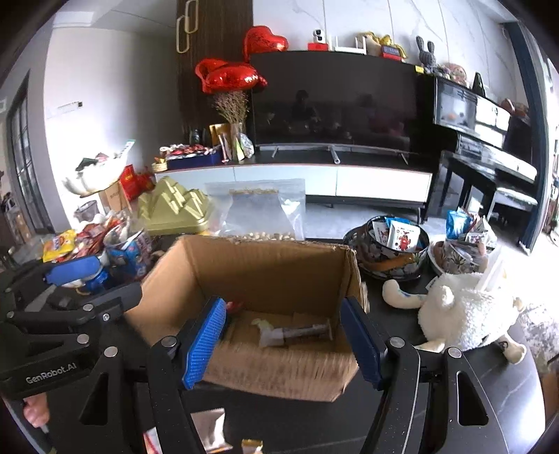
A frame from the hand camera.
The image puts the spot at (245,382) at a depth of 21cm.
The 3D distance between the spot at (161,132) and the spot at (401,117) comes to 309cm.
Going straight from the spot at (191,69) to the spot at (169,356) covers 189cm.
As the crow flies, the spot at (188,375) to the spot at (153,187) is 283cm.
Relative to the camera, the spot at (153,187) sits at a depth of 228cm.
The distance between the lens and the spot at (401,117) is 119cm.
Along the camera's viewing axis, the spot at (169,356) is 6cm out.
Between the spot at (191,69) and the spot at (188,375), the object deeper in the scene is the spot at (191,69).
